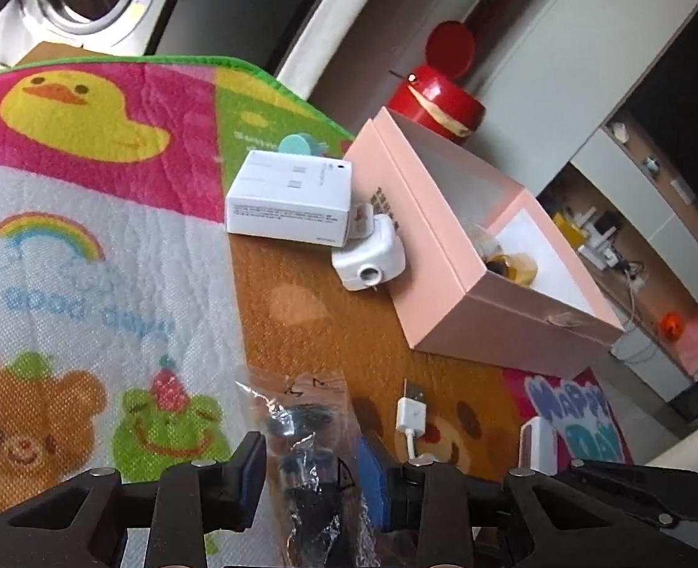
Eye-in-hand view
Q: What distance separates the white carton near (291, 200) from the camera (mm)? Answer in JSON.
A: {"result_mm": 244}
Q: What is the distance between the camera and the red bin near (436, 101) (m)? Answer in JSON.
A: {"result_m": 1.180}
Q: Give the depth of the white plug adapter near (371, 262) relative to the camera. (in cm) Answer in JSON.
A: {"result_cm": 25.8}
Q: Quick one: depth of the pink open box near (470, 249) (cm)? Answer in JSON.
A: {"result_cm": 25.2}
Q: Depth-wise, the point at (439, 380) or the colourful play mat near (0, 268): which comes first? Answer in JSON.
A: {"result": "colourful play mat near (0, 268)"}
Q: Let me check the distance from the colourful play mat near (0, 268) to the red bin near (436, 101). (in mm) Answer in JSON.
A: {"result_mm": 1203}
